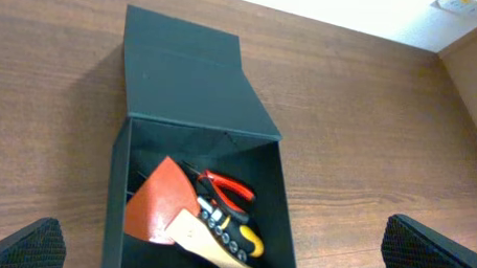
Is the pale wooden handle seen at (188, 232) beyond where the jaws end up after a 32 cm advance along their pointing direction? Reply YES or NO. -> NO
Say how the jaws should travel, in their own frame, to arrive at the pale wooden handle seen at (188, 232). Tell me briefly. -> You'd move 4.2 cm left, 21.5 cm down and 21.3 cm forward.
